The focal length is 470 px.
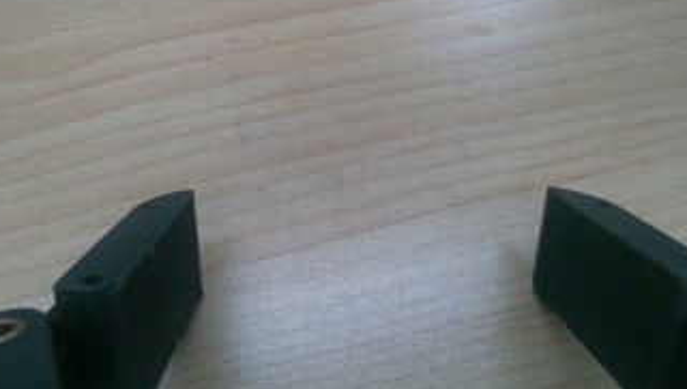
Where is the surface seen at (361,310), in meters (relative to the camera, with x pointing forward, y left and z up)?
(0.107, -0.004, -0.026)

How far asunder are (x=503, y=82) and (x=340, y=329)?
8.6cm

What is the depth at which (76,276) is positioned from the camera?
6.3cm

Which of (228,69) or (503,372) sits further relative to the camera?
(228,69)

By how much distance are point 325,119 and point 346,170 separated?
0.02 m

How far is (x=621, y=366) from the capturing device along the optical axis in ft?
0.25

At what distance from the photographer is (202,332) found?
0.10m

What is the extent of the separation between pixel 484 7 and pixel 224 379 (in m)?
0.14

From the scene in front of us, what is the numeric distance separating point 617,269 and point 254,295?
72 millimetres

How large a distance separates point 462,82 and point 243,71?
0.212 feet

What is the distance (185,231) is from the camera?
0.274 ft

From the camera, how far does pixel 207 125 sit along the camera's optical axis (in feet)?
0.42

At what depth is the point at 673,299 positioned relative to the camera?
2.63 inches

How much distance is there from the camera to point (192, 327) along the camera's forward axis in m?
0.10

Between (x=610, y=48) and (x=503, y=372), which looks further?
(x=610, y=48)

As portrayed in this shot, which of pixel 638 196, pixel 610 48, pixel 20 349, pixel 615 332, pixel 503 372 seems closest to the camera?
pixel 20 349

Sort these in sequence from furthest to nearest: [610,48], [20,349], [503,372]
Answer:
[610,48] > [503,372] > [20,349]

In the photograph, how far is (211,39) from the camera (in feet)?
0.47

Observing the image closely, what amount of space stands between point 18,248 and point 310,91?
86mm

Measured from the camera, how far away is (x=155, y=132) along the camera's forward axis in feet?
0.41

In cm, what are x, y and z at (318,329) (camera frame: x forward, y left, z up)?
(10.5, 0.6, -3.0)

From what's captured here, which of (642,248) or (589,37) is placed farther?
(589,37)

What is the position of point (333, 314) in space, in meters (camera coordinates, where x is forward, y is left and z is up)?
(0.106, 0.002, -0.027)
